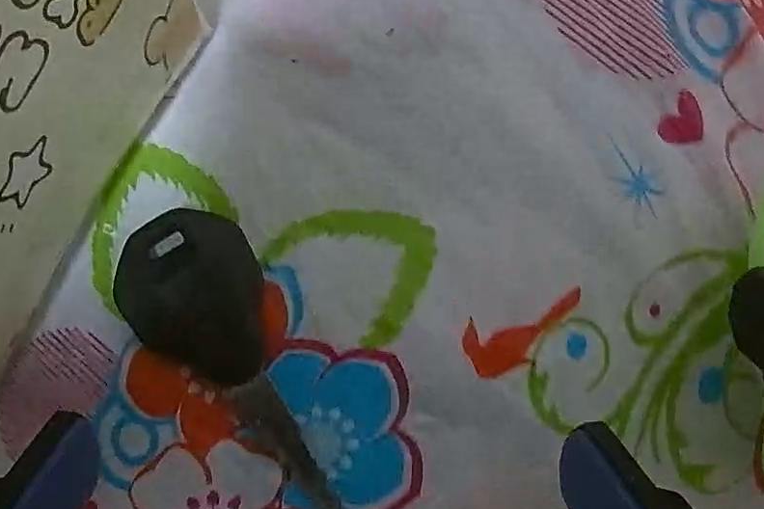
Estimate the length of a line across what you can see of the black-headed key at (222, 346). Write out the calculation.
Real size ≈ 6.7 cm
Edges: (153, 220), (302, 492)
Size in pixels = √((302 − 153)² + (492 − 220)²) = 310 px
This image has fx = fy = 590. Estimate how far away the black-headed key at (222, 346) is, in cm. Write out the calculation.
Depth = focal length × real size ÷ size in pixels = 590 × 6.7 ÷ 310 = 12.8 cm
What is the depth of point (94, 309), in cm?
12.6
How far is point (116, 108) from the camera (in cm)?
11.2
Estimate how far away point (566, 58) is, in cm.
14.1
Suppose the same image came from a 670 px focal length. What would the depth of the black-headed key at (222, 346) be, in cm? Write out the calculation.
Depth = focal length × real size ÷ size in pixels = 670 × 6.7 ÷ 310 = 14.5 cm
